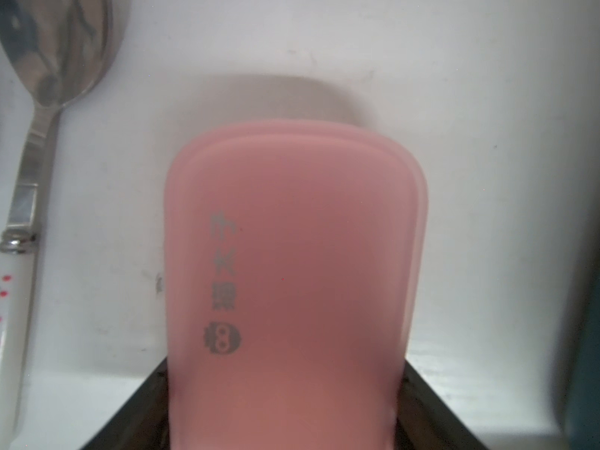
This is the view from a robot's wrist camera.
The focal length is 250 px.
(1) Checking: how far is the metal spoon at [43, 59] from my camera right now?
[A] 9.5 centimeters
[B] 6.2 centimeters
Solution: B
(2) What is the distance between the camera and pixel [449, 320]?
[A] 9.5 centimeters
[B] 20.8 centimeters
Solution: A
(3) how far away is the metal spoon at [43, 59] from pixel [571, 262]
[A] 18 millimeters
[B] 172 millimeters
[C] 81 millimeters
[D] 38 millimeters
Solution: B
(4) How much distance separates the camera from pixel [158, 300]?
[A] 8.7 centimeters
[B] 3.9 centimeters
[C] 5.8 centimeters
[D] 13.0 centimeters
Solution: A
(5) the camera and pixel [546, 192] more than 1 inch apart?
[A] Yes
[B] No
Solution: A
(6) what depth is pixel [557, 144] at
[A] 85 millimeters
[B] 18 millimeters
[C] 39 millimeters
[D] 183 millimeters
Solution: A
